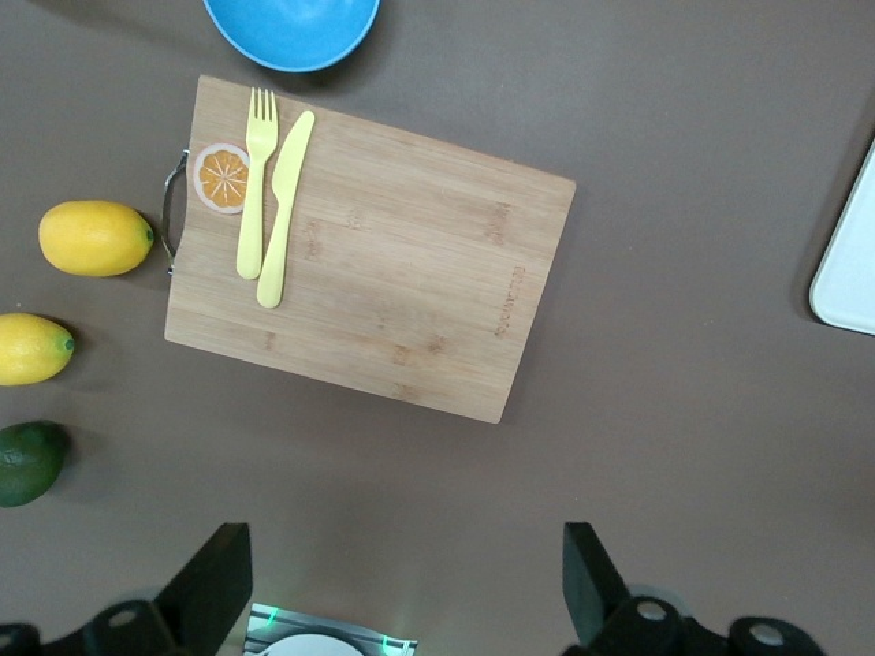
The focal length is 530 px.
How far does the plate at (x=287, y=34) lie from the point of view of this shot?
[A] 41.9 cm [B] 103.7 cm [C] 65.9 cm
[A]
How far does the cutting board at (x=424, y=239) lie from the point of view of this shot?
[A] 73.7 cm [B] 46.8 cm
[B]
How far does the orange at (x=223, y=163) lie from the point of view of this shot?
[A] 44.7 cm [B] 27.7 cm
[A]
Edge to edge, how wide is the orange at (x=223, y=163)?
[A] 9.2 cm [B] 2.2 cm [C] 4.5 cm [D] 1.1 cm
[C]
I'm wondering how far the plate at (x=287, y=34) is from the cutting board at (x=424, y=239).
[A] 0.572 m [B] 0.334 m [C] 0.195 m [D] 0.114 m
[C]
